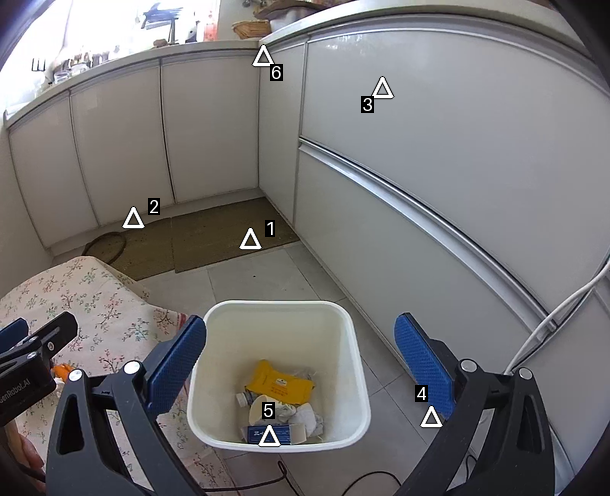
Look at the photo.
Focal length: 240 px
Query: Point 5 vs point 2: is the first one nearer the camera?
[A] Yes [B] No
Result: A
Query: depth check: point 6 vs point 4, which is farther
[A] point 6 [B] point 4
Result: A
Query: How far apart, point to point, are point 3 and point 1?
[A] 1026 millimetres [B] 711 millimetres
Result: B
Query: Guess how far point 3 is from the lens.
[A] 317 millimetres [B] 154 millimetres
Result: A
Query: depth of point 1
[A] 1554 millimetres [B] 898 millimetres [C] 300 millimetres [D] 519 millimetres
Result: B
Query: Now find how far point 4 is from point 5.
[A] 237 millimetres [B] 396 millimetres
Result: B
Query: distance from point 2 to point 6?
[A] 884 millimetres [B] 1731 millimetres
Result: A
